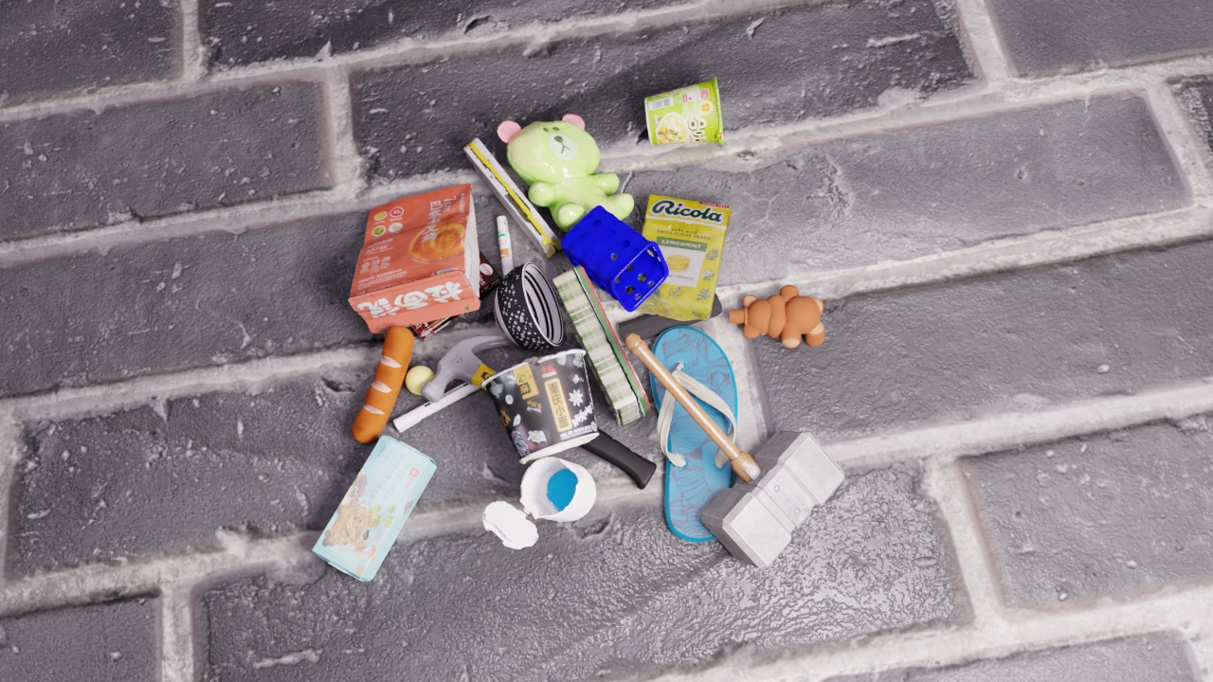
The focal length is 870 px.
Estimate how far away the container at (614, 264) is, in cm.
117.0
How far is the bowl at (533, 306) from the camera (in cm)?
118.2
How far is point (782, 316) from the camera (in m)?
1.169
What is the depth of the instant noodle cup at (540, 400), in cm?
109.0
